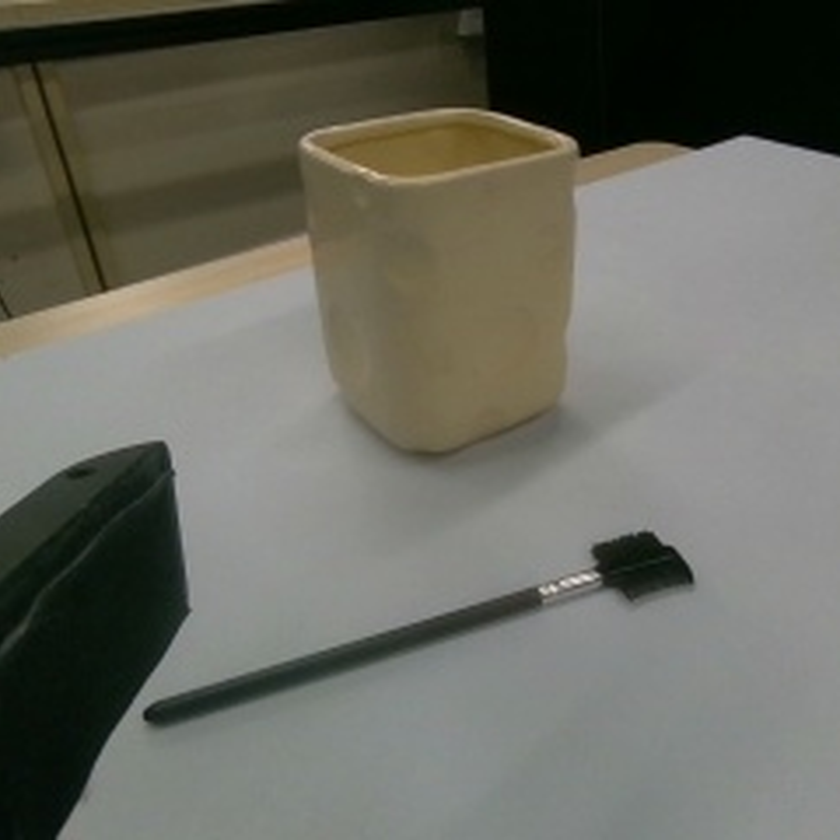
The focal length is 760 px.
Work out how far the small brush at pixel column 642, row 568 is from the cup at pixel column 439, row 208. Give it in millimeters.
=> 129 millimeters
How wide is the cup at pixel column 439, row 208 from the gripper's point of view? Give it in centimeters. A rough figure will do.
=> 9 centimeters
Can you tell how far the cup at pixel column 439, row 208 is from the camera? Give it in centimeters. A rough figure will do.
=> 23 centimeters
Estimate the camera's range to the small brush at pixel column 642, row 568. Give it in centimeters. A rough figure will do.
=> 24 centimeters
